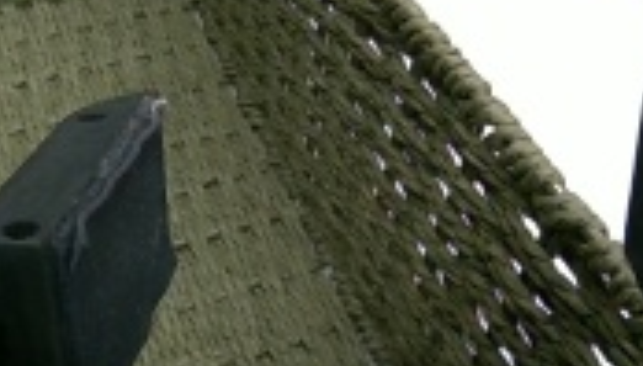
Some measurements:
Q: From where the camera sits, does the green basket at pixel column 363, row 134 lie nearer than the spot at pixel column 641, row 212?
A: No
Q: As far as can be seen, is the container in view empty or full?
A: Empty, as far as visible
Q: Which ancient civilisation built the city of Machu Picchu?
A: Machu Picchu was built by the Inca civilisation.
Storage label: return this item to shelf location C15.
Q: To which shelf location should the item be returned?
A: Shelf location C15
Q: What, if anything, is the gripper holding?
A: The gripper does not appear to be holding anything.
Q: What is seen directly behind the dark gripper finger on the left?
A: A woven, olive-green surface
